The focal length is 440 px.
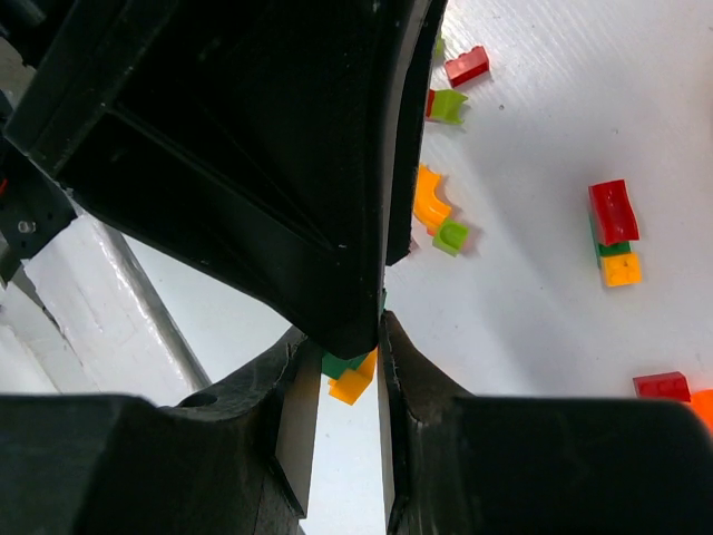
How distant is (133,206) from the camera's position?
0.085m

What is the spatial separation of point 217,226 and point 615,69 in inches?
9.67

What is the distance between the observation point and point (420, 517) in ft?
0.205

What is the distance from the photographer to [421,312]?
28.3 cm

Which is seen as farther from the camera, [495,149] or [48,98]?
[495,149]

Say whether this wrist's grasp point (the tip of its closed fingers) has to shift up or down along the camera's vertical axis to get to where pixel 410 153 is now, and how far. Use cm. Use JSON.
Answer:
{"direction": "up", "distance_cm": 5.1}

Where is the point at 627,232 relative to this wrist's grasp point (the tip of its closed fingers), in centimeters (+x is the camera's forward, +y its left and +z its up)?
(7.5, -14.1, 3.5)

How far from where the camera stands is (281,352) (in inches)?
4.05

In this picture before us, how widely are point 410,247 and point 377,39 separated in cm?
22.1

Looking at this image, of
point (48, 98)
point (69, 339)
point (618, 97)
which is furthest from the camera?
point (69, 339)

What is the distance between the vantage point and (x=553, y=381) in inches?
10.32

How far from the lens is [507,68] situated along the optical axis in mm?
257

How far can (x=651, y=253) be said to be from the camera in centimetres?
24.2

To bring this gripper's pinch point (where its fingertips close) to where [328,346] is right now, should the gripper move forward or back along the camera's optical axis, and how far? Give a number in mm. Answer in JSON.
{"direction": "back", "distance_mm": 34}

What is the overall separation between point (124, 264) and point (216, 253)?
299 mm

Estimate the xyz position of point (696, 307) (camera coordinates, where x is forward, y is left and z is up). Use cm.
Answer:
(23.8, -18.2, -2.3)

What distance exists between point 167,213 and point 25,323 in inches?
16.17

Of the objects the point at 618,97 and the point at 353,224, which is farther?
the point at 618,97

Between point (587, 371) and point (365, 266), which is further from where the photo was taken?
point (587, 371)

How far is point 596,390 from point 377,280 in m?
0.218

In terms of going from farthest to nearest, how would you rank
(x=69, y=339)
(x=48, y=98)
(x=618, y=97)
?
(x=69, y=339) > (x=618, y=97) > (x=48, y=98)

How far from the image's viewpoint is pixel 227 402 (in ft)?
0.238

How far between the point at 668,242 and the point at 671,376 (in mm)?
74

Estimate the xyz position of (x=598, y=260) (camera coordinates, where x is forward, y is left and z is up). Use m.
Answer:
(0.249, -0.134, 0.003)

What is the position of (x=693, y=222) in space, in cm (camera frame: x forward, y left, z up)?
(23.5, -17.8, 2.3)

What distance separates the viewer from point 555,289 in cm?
25.8

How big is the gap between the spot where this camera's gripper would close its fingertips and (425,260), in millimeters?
139
